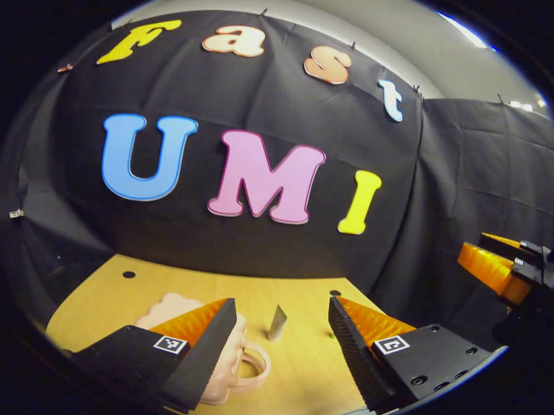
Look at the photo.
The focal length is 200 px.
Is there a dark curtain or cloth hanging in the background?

Yes, a black cloth hangs behind the table.

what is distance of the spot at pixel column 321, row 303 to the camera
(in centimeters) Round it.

65 centimeters

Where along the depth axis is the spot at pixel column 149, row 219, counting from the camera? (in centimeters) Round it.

59 centimeters

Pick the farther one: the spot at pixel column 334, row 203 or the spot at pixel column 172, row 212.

The spot at pixel column 334, row 203

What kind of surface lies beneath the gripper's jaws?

It is a light, wood-coloured tabletop.

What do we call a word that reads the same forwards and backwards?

It is called a palindrome.

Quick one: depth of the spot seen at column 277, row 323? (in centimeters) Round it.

42 centimeters

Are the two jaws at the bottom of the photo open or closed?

Open

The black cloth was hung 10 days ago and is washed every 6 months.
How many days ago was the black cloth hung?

10 days ago

